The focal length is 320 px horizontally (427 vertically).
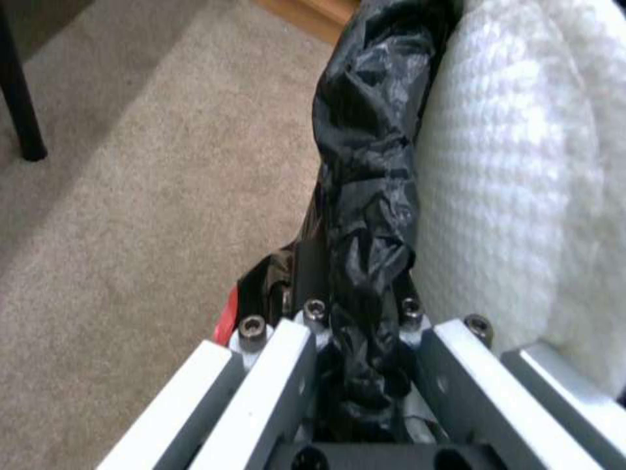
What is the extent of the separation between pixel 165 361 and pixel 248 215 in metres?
0.210

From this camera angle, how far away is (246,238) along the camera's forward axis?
0.498 m

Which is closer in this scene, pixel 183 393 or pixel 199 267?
pixel 183 393

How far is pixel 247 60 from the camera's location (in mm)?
719

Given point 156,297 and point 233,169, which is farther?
point 233,169

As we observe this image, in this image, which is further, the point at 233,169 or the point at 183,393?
the point at 233,169

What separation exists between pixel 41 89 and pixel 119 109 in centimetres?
10.4

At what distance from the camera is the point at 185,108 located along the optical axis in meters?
0.579

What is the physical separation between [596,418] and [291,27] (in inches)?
36.25

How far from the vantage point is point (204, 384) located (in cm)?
7.4

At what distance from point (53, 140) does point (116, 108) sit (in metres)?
0.099

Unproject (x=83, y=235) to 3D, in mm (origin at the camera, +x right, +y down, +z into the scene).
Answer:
(-294, 2, 407)

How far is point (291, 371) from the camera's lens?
0.256 feet

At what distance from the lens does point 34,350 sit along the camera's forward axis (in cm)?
33.4

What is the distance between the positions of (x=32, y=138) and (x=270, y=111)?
0.390 meters

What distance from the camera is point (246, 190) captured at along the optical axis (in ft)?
1.781

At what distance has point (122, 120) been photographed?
51.5cm

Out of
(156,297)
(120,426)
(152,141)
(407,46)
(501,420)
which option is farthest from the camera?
(152,141)

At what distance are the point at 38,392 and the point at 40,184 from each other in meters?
0.211

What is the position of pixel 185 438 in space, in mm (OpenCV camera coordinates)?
(-26, 32, 65)

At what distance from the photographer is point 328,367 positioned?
0.096 m

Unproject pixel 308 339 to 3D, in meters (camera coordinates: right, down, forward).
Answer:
(-0.001, 0.022, 0.088)

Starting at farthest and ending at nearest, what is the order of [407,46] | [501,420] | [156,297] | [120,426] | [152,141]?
[152,141], [156,297], [120,426], [407,46], [501,420]
